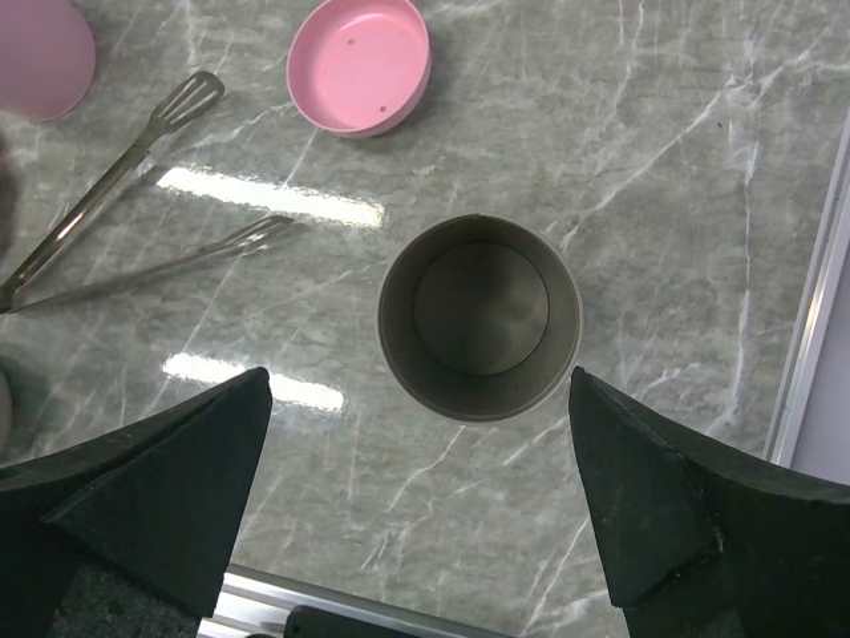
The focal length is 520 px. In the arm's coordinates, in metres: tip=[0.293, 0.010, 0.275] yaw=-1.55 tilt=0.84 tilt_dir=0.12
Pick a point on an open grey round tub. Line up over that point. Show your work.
Open grey round tub: at (480, 317)
Where the gripper would land: (467, 327)
Gap right in the picture ≈ 0.010 m
Gap up in the picture ≈ 0.009 m
Picture right, in the arm's axes = (cos(yaw), sin(yaw)) = (cos(-1.55), sin(-1.55)) = (0.021, -1.000)
Picture up, in the arm's axes = (-sin(yaw), cos(yaw)) = (1.000, 0.021)
Move = gap right · picture right + gap up · picture up = 0.010 · (0.021, -1.000) + 0.009 · (1.000, 0.021) = (0.009, -0.010) m
New position = tip + move = (0.293, 0.010) + (0.009, -0.010) = (0.302, 0.000) m
Distance to move = √(0.009² + (-0.010)²) = 0.013 m
Already lined up (within 0.02 m)? 0.013 < 0.02, so yes
